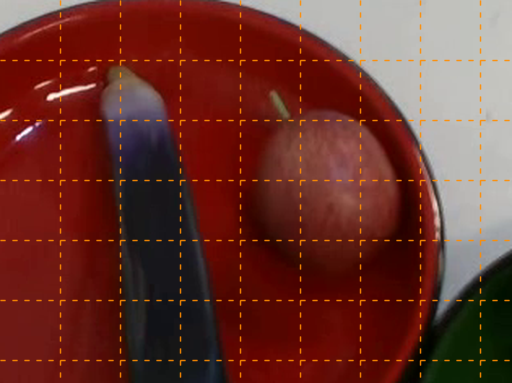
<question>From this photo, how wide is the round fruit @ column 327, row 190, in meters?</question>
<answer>roughly 0.06 m</answer>
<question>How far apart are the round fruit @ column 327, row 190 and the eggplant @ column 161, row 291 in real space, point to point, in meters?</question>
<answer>roughly 0.08 m</answer>
